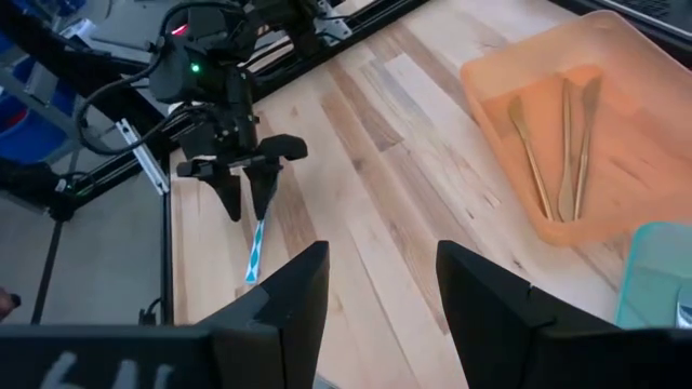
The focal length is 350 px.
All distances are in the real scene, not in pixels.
Q: What distance separates pixel <495, 316> from pixel <413, 215>?
A: approximately 37.2 centimeters
Q: Determine the distance from pixel <92, 312> to pixel <469, 182>.
A: approximately 209.5 centimeters
Q: Which one is farther, camera-wise: pixel <469, 182> or pixel <495, 316>?
A: pixel <469, 182>
Q: Is the distance from the camera to pixel <24, 235> smaller than the distance from the camera to pixel <92, 312>?
A: no
Q: I want to know how far pixel <413, 215> is from the camera.
A: approximately 44.0 centimeters
Q: How far does pixel <24, 235> sit from pixel <128, 302>?
A: approximately 142.5 centimeters
